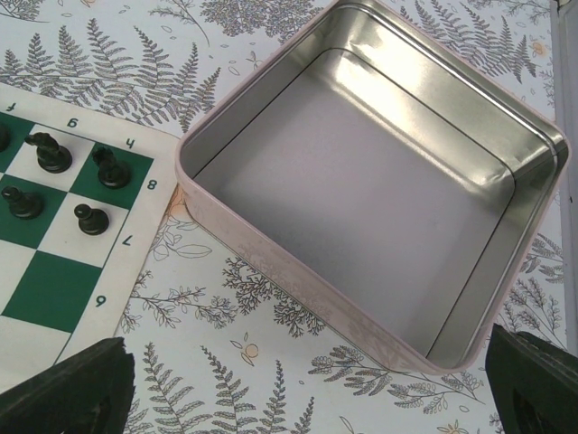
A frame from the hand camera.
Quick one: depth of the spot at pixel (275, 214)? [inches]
9.9 inches

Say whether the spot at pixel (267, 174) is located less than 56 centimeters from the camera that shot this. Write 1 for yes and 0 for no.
1

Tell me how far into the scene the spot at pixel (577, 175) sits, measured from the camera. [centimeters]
33.0 centimeters

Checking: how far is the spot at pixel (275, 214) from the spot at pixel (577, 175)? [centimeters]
28.0 centimeters

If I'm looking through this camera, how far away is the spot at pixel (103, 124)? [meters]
0.255 meters

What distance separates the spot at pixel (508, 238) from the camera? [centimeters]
23.9 centimeters

